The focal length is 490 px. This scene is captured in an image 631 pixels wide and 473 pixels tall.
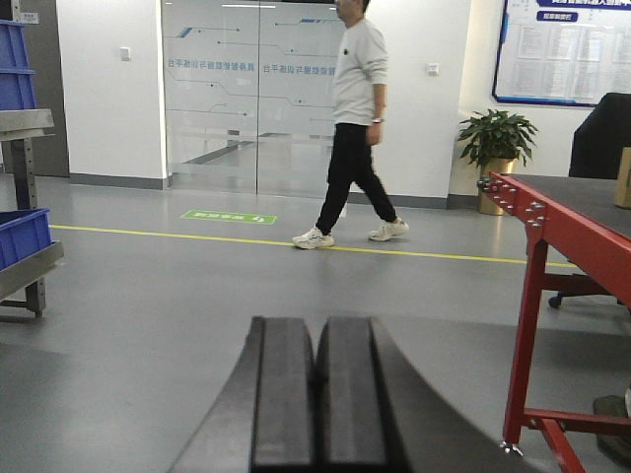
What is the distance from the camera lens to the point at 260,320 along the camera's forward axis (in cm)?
13.5

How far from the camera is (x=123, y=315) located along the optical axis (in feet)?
7.057

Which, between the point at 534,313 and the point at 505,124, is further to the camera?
the point at 505,124

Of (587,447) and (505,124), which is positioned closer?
(587,447)

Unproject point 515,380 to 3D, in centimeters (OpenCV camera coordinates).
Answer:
(56.8, 45.8, 140.1)

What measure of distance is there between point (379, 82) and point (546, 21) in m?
2.338

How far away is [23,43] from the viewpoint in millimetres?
1712

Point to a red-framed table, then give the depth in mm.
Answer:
(552,232), 1222 mm

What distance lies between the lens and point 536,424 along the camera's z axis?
54.96 inches

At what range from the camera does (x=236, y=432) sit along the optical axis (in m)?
0.077

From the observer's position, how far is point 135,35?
173.04 inches

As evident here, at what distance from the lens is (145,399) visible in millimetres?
1593

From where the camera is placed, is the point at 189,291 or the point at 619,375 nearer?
the point at 619,375

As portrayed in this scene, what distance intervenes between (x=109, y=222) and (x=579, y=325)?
305.9cm

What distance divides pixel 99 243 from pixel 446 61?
3142 millimetres

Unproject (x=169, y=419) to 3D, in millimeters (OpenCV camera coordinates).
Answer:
(-454, 611, 1504)

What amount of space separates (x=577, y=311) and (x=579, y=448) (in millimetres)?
1116

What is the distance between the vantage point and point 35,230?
185.2 cm
